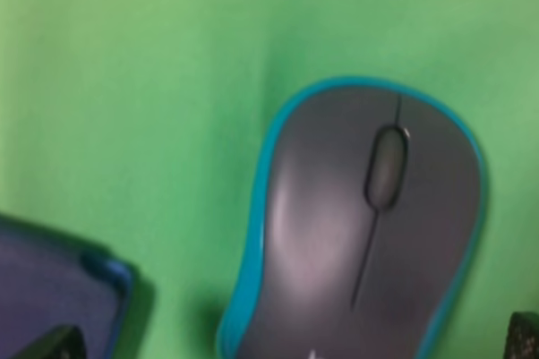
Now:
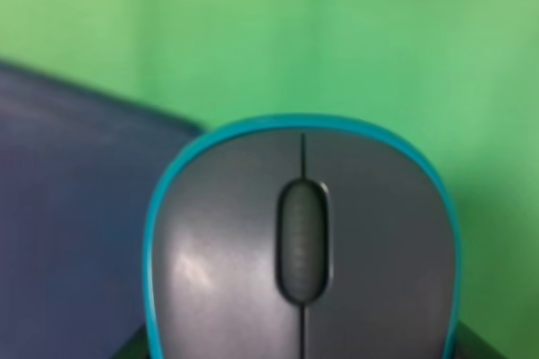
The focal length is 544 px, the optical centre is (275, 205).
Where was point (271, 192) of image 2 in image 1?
moved
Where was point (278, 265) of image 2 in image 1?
moved
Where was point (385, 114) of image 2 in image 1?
hidden
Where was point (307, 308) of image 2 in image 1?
moved
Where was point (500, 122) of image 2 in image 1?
[517, 241]
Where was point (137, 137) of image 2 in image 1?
[3, 260]
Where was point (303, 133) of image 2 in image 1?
moved
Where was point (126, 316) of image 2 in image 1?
out of view
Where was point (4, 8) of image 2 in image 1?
out of view
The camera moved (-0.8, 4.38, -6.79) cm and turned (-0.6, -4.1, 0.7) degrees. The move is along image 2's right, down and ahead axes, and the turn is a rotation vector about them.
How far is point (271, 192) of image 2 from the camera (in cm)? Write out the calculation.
Match in image 1: it moved, so can't triangulate
Depth by eye ≈ 10.1 cm
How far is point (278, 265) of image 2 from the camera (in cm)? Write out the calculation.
Match in image 1: it moved, so can't triangulate
Depth by eye ≈ 9.8 cm
